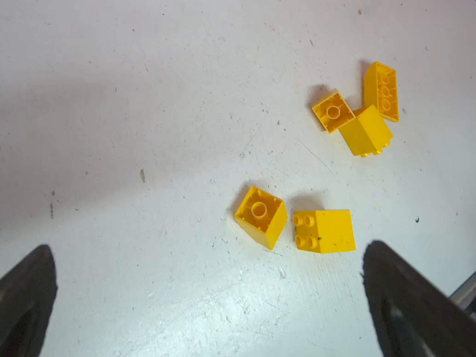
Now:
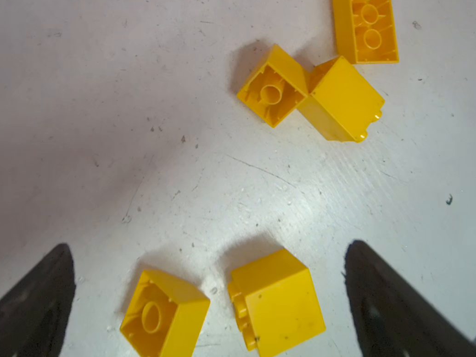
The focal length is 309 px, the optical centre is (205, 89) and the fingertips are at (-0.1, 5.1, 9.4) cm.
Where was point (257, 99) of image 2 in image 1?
[323, 113]
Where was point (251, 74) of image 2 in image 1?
[321, 99]
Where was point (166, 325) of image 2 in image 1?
[270, 215]
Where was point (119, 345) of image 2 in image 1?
[228, 230]
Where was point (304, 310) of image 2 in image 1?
[345, 233]
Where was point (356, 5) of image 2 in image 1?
[379, 84]
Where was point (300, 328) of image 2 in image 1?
[342, 242]
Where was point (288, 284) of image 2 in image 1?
[338, 213]
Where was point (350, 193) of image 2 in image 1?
[363, 192]
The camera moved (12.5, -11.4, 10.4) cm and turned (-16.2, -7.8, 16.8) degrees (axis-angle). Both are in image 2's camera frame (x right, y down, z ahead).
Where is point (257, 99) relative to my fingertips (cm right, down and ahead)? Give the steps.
Match in image 1: (323, 113)
Lens distortion: small
Without the rotation = (323, 113) rotated by (16.2, 7.8, -16.8) degrees = (368, -22)
Parallax in y = -22 - 99 = -121 px
Pixels from centre = -22 - 89 = -111 px
Depth = (focal length · move down - pixels from centre · move ahead) / parallax = (309 · (-11.4) - (-111) · 10.4) / (-121) = (-3522.6 - (-1154.4)) / (-121) = -2368.2 / (-121) = 19.6 cm
Right of the camera = (x - centre x) · depth / focal length = (257 - 205) · 19.6 / 309 = 3.3 cm
Down from the camera = (y - centre y) · depth / focal length = (99 - 89) · 19.6 / 309 = 0.6 cm
Offset = (right, down, depth) - fingertips = (3.3, 0.6, 19.6) - (-0.1, 5.1, 9.4) = (3.4, -4.5, 10.2) cm
Between the fingers? no
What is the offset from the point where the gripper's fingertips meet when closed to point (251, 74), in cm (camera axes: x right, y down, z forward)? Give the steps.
Match in image 1: (321, 99)
Lens distortion: small
Without the rotation = (321, 99) rotated by (16.2, 7.8, -16.8) degrees = (363, -37)
Parallax in x = 363 - 251 = 112 px
Pixels from centre = 363 - 205 = 158 px
Depth = (focal length · move right - pixels from centre · move ahead) / parallax = (309 · 12.5 - 158 · 10.4) / 112 = (3862.5 - 1643.2) / 112 = 2219.3 / 112 = 19.8 cm
Right of the camera = (x - centre x) · depth / focal length = (251 - 205) · 19.8 / 309 = 2.9 cm
Down from the camera = (y - centre y) · depth / focal length = (74 - 89) · 19.8 / 309 = -1.0 cm
Offset = (right, down, depth) - fingertips = (2.9, -1.0, 19.8) - (-0.1, 5.1, 9.4) = (3.0, -6.1, 10.4) cm
Between the fingers? no
